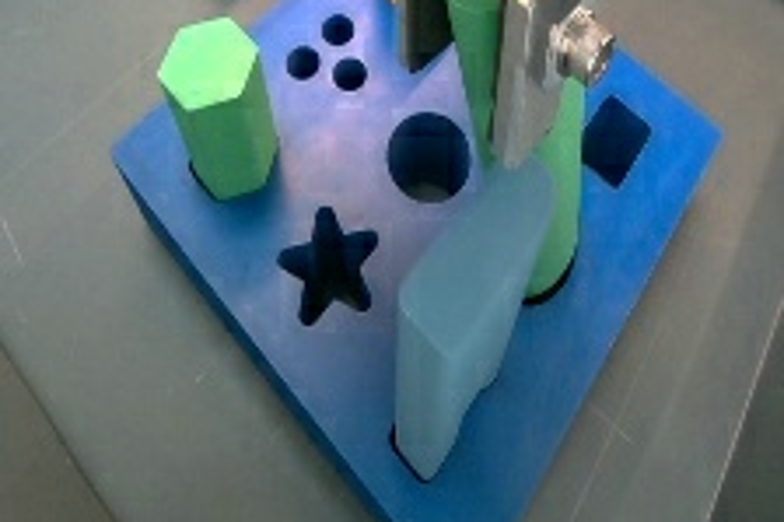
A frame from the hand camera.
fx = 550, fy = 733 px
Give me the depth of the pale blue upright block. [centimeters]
15.0
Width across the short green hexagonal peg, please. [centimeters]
3.8
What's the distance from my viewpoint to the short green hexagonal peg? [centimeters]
22.4
